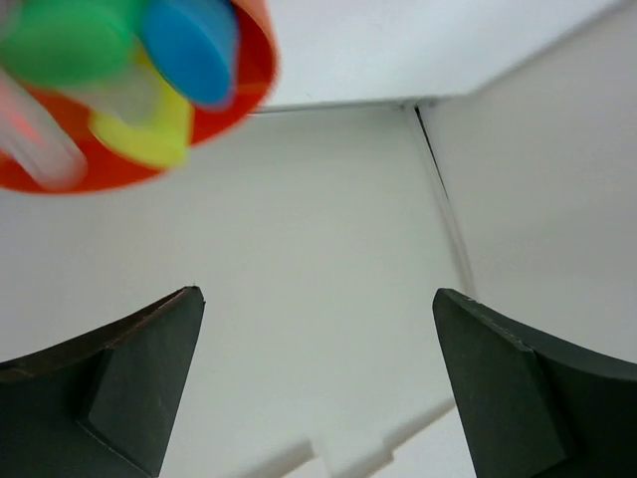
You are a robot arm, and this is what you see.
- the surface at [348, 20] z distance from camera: 29.9 cm
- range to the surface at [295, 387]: 51.9 cm
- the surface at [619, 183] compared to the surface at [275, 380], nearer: the surface at [619, 183]
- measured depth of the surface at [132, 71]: 8.9 cm
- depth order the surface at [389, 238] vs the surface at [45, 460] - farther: the surface at [389, 238]
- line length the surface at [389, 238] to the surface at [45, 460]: 56.8 cm
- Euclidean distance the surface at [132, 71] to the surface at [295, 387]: 49.1 cm
